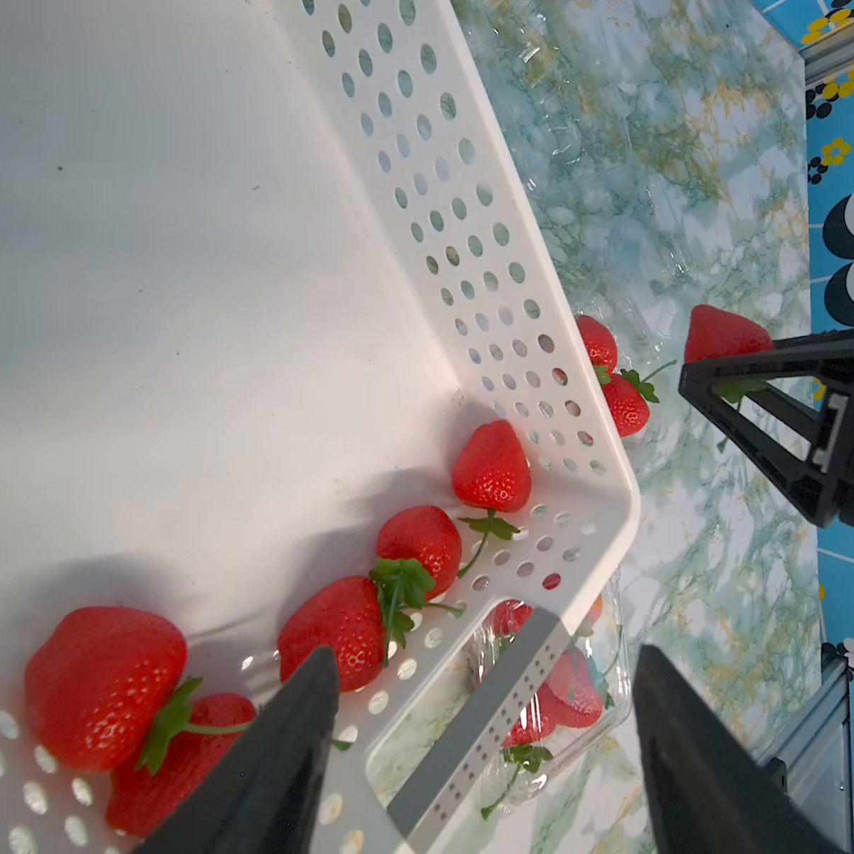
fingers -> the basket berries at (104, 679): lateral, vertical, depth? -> left: 11.3 centimetres; down: 4.7 centimetres; forward: 3.1 centimetres
